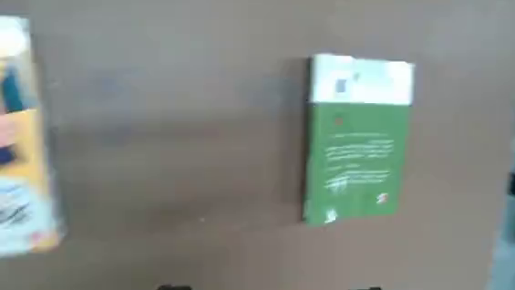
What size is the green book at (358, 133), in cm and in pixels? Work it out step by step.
True size ≈ 24.0 cm
Edge pixels: (354, 216), (363, 58)
Apparent size = √((363 − 354)² + (216 − 58)²) = 158 px
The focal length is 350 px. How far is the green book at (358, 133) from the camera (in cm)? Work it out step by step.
Depth = focal length × true size / apparent size = 350 × 24.0 / 158 = 53.2 cm
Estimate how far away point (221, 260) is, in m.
0.516
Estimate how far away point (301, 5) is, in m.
0.465
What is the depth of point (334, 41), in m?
0.495
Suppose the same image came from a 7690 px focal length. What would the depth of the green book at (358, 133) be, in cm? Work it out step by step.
Depth = focal length × true size / apparent size = 7690 × 24.0 / 158 = 1168.1 cm
